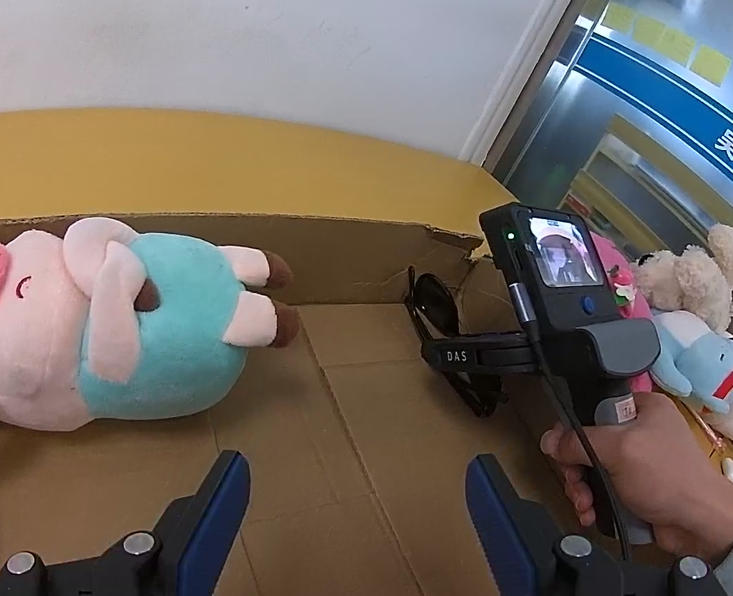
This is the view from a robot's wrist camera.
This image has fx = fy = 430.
(1) The spot at pixel (141, 29) closer than the spot at pixel (723, 348)? Reply YES or NO.
Solution: NO
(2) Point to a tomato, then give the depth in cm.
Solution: There isn't a tomato in this view.
(3) Give a pixel on the plush pig, and its distance along the optical axis in cm.
Solution: (96, 329), 16 cm
(4) distance from camera to the spot at pixel (170, 363)? Give it in cm. Round it.
Solution: 18 cm
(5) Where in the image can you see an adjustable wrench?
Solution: I don't see any adjustable wrench in this image.
